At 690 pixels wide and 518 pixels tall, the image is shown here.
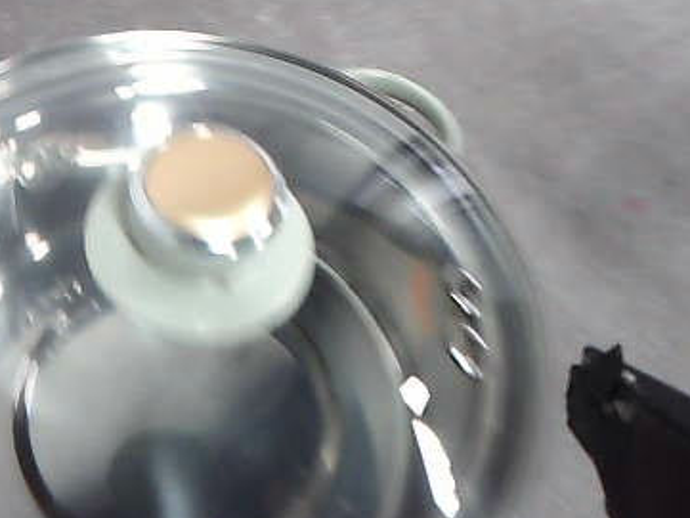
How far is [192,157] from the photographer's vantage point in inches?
10.23

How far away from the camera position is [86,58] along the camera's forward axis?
0.34m

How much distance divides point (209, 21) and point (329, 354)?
0.889ft

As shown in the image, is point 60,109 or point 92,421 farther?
point 92,421

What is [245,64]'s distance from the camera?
0.37 metres

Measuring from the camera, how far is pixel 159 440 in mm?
389

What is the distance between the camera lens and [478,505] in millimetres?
284

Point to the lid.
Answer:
[174,341]

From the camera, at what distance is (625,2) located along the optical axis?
672mm

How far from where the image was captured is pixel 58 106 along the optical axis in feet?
1.11

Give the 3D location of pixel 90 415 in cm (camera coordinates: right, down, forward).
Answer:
(-11.4, 7.0, 38.7)

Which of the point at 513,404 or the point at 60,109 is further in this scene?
the point at 60,109

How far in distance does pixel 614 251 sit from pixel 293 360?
22.0 centimetres

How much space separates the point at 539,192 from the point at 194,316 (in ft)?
1.10

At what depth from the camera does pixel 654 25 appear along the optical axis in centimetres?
66.3

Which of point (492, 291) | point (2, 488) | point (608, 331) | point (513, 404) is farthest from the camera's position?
point (608, 331)

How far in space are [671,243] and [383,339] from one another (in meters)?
0.23

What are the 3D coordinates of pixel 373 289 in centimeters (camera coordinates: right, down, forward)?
(1.3, 1.4, 39.1)
